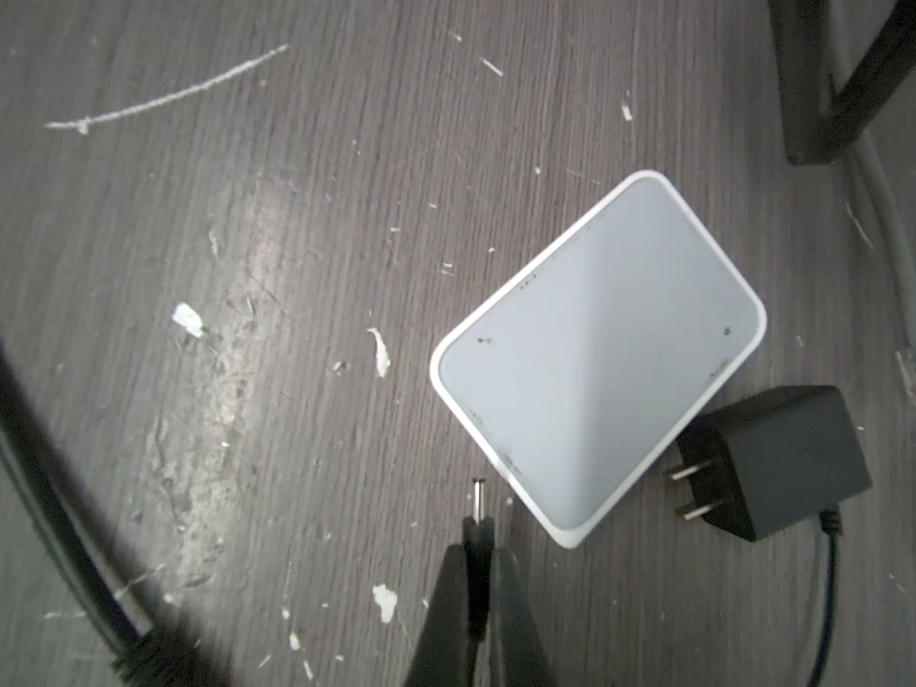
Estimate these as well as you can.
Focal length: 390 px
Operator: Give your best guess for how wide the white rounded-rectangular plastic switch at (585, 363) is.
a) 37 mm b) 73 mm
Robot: b
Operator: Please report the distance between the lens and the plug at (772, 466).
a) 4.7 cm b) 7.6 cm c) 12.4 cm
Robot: c
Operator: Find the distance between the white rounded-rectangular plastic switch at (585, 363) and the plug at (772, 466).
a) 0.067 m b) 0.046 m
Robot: a
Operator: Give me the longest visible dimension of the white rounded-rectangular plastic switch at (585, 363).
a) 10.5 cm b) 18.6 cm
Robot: a
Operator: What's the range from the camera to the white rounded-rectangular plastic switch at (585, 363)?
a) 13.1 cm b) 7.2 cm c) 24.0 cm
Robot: a
